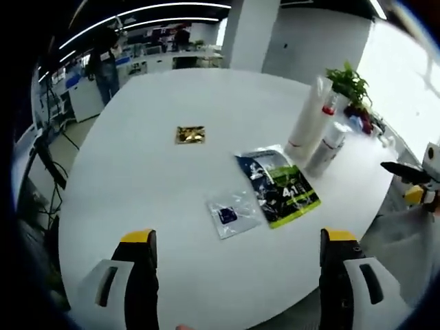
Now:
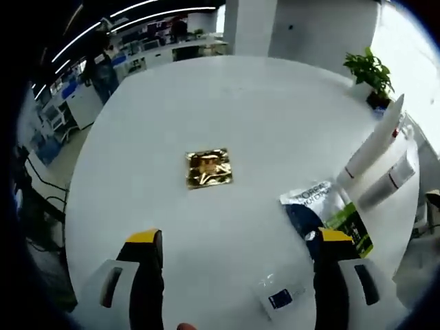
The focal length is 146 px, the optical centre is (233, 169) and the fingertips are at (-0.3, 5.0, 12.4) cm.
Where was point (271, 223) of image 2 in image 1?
[225, 165]
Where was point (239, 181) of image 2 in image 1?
[209, 142]
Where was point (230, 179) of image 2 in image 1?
[203, 141]
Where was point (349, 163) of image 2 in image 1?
[290, 135]
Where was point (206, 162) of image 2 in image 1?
[189, 131]
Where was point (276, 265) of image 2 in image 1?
[226, 190]
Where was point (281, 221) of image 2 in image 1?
[233, 165]
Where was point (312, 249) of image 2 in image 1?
[255, 185]
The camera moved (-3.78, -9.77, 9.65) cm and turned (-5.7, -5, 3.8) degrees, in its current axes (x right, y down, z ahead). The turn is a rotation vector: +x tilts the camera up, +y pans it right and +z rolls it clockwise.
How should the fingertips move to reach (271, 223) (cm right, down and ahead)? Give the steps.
In image 1: (225, 165)
Lens distortion: too large to triangulate
Depth by eye ≈ 16.1 cm
Right of the camera ≈ 4.4 cm
Down from the camera ≈ 6.5 cm
Offset = (right, down, depth) − fingertips = (4.4, 6.5, 16.1) − (-0.3, 5.0, 12.4) = (4.7, 1.5, 3.7) cm
Between the fingers? no
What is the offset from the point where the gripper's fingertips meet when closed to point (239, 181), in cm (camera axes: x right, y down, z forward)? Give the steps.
In image 1: (209, 142)
Lens distortion: small
Without the rotation = (209, 142) rotated by (5.7, 5, -3.8) degrees = (219, 128)
Parallax in y = 128 − 181 = -53 px
Pixels from centre = 128 − 169 = -41 px
Depth = (focal length × move down − pixels from centre × move ahead) ÷ parallax = (146 × (-9.77) − (-41) × 9.65) ÷ (-53) = (-1426.42 − (-395.65)) ÷ (-53) = -1030.77 ÷ (-53) = 19.4 cm
Right of the camera = (x − centre x) × depth ÷ focal length = (239 − 233) × 19.4 ÷ 146 = 0.8 cm
Down from the camera = (y − centre y) × depth ÷ focal length = (181 − 169) × 19.4 ÷ 146 = 1.6 cm
Offset = (right, down, depth) − fingertips = (0.8, 1.6, 19.4) − (-0.3, 5.0, 12.4) = (1.1, -3.4, 7.0) cm
Between the fingers? no
